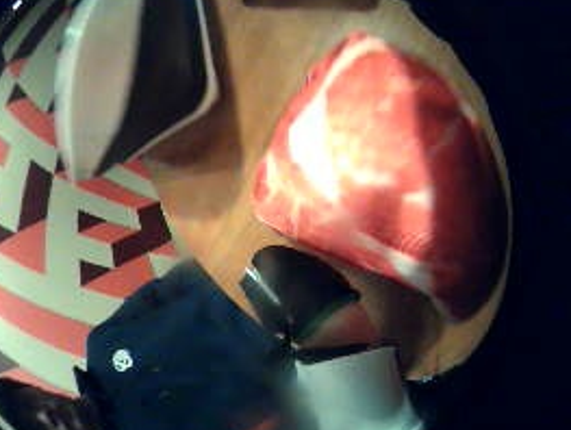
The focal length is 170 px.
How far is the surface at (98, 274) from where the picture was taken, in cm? 62.4 centimetres.
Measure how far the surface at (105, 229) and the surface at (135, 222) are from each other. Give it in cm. Estimated: 30.4 centimetres.
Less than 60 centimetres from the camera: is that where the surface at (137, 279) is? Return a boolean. false
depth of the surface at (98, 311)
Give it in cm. 47.9 centimetres from the camera.
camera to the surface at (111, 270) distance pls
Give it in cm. Maybe 72.0 centimetres.
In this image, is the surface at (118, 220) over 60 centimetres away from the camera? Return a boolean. true
